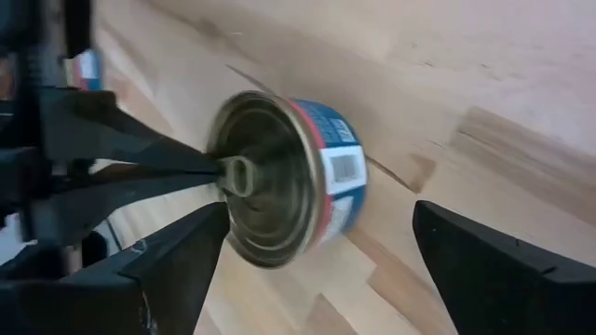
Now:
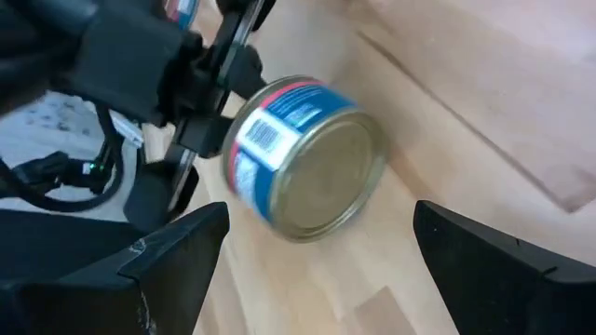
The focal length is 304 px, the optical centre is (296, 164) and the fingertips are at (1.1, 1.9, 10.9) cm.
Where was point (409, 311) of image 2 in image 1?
[342, 310]
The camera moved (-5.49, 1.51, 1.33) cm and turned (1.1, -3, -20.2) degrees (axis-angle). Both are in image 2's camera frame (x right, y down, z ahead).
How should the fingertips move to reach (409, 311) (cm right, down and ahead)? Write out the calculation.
Match in image 1: (342, 310)
Lens distortion: small
Without the rotation = (342, 310) rotated by (-1.1, 3, 20.2) degrees = (303, 328)
Shift in x = 303 - 409 = -106 px
Pixels from centre = 303 - 296 = 7 px
Depth = (focal length * move right - pixels from centre * move ahead) / shift = (304 * (-5.49) - 7 * 1.33) / (-106) = (-1668.96 - 9.31) / (-106) = -1678.27 / (-106) = 15.8 cm
Right of the camera = (x - centre x) * depth / focal length = (409 - 296) * 15.8 / 304 = 5.9 cm
Down from the camera = (y - centre y) * depth / focal length = (311 - 164) * 15.8 / 304 = 7.6 cm
Offset = (right, down, depth) - fingertips = (5.9, 7.6, 15.8) - (1.1, 1.9, 10.9) = (4.8, 5.7, 4.9) cm
Between the fingers? no
